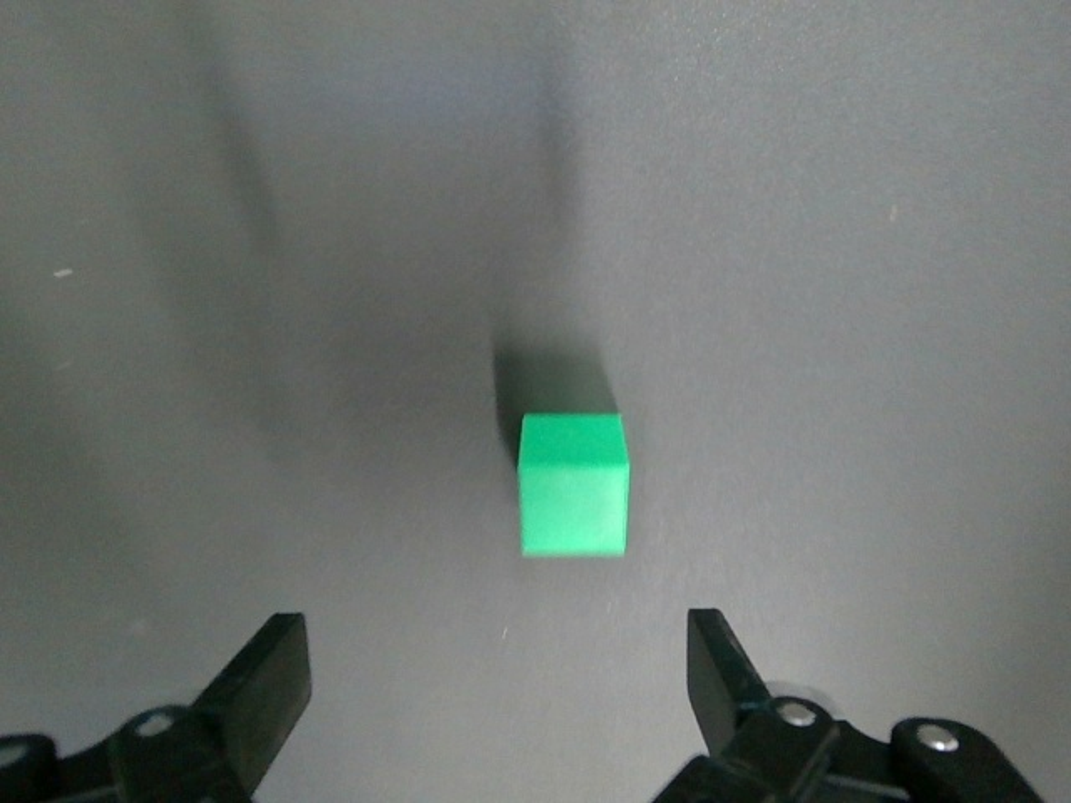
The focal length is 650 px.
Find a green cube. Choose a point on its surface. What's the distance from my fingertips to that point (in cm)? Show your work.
Where the fingertips would meet: pixel (500, 653), depth ≈ 16.4 cm
Green cube: pixel (573, 484), depth ≈ 20.7 cm
Forward = object depth - fingertip depth = 20.7 - 16.4 = 4.3 cm
Right of the fingertips ≈ 2.1 cm
Down from the fingertips ≈ -3.8 cm
Total distance = sqrt(forward^2 + right^2 + down^2) = sqrt(4.3^2 + 2.1^2 + (-3.8)^2) = 6.1 cm
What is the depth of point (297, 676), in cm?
14.4
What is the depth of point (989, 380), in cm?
22.4
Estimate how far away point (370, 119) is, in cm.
19.2
